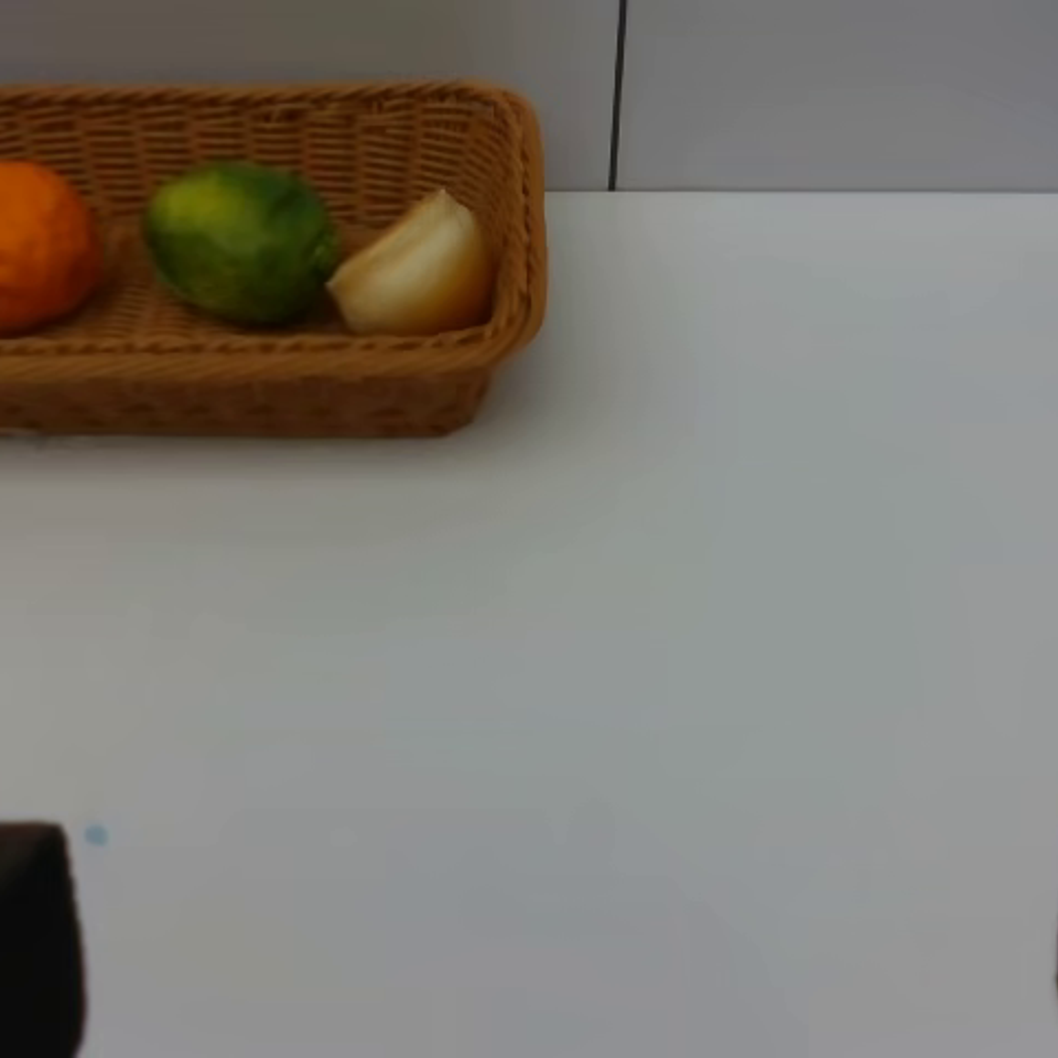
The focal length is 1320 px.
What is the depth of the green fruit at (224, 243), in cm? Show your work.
Actual span ~ 7.8 cm
Opposite edges: (146, 243), (336, 243)
Apparent span = 336 - 146 = 190 px
Depth = focal length * actual span / apparent span = 1320 * 7.8 / 190 = 54.2 cm
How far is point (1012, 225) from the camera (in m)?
0.663
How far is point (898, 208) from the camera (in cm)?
67.5
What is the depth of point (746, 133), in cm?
66.0
